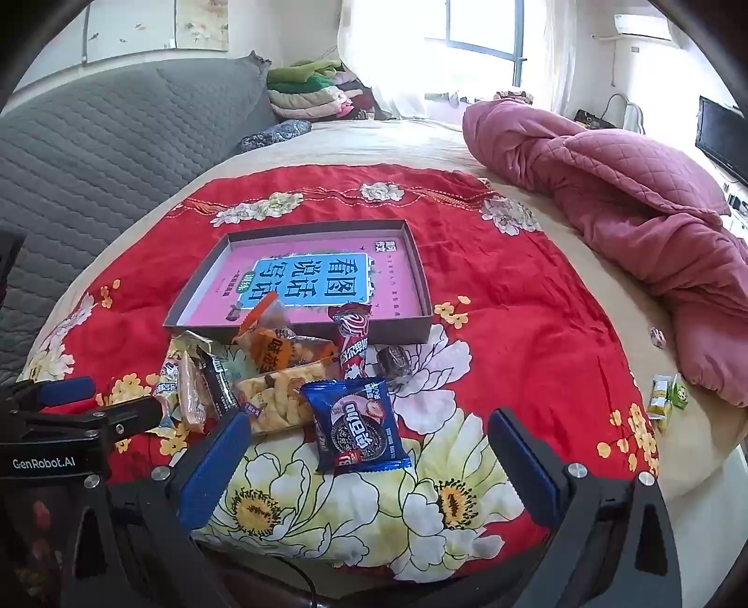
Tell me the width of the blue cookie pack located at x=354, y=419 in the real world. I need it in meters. 0.059 m
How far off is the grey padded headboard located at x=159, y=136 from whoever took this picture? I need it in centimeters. 62.6 cm
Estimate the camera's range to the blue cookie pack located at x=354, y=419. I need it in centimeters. 19.8 cm
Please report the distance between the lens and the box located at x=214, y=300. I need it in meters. 0.344 m
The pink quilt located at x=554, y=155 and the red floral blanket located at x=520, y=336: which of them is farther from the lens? the pink quilt
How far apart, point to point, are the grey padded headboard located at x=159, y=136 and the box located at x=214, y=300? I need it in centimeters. 87.2 cm
